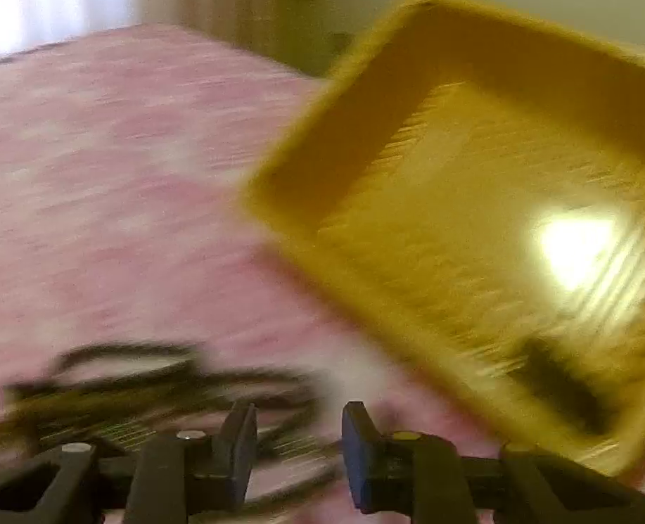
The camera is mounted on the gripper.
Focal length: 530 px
As for the surface at (244, 390) and the surface at (563, 103), the farther away is the surface at (563, 103).
Looking through the camera, the surface at (468, 309) is about 293 mm away.
In this image, the depth of the surface at (480, 207) is roughly 321 mm.
Looking at the surface at (375, 342) and the surface at (59, 2), the camera sits closer to the surface at (375, 342).
The distance between the lens and the surface at (12, 200) is 457 mm.
The segment joining the surface at (59, 2) and the surface at (480, 207) has a length of 1792 mm.
